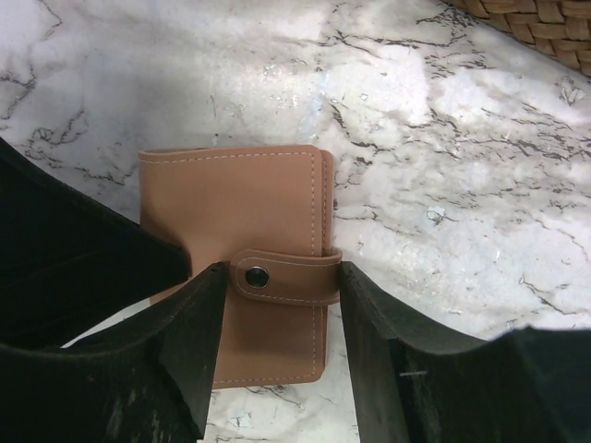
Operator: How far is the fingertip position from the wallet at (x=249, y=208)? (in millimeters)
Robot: The gap is 29 millimeters.
